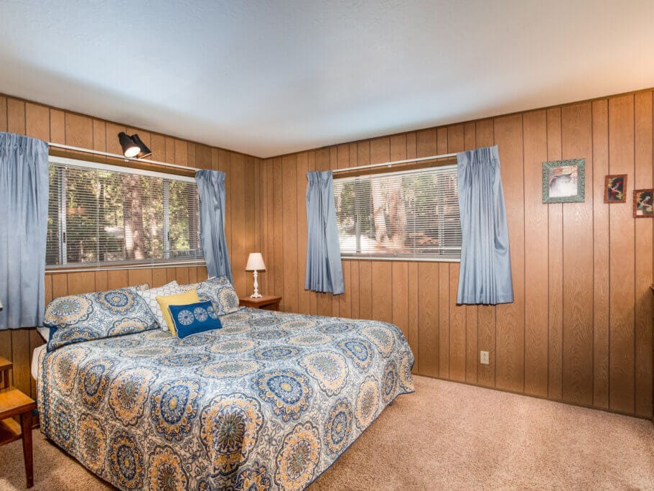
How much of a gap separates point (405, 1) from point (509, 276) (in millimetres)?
2443

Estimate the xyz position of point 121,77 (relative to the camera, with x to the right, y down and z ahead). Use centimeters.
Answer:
(-139, -114, 251)

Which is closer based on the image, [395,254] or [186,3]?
[186,3]

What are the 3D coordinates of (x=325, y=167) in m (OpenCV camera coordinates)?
(-0.01, -0.92, 4.40)

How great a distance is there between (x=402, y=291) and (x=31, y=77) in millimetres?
3507

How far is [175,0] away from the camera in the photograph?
1.73 m

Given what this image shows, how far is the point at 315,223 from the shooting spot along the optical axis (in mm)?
4368

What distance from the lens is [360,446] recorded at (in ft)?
8.14

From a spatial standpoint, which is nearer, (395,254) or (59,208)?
(59,208)

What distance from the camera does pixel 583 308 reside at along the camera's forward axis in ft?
9.98

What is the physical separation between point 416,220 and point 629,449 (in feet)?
7.77

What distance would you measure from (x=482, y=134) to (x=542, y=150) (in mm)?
529

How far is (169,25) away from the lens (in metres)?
1.93

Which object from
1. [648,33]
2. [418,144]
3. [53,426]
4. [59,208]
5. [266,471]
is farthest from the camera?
[418,144]

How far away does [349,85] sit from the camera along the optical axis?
8.83ft

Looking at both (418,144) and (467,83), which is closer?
(467,83)

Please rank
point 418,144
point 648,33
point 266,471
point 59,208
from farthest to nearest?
1. point 418,144
2. point 59,208
3. point 648,33
4. point 266,471

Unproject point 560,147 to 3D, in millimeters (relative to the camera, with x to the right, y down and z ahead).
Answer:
(1951, -822, 3086)

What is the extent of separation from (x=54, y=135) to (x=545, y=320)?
437 centimetres

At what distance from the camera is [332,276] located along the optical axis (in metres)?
4.25

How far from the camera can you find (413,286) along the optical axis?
151 inches

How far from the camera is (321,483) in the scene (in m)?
2.13

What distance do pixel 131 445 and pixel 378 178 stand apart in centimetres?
315
